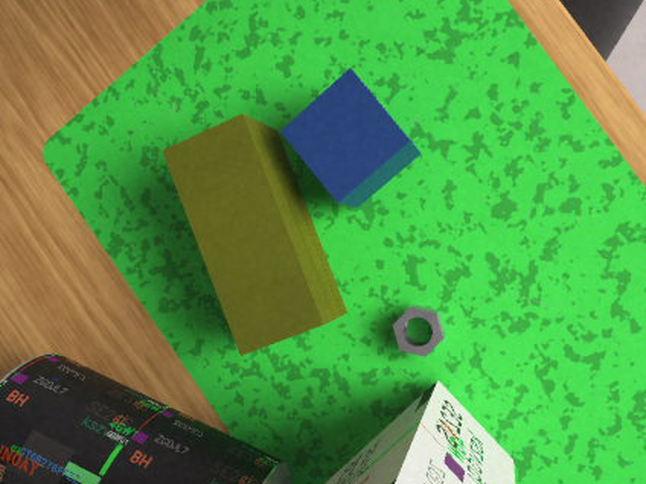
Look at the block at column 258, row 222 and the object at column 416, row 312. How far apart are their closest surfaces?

0.022 m

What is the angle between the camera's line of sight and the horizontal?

75°

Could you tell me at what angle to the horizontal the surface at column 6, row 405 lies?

38°

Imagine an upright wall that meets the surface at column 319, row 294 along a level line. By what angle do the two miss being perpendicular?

89°

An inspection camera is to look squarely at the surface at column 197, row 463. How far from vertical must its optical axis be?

60°

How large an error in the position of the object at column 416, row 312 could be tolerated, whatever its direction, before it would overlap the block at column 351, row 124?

0.049 m

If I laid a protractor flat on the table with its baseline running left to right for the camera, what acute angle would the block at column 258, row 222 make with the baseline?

68°

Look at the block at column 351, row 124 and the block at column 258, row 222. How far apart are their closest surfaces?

0.010 m

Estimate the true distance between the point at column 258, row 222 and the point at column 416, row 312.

0.075 m

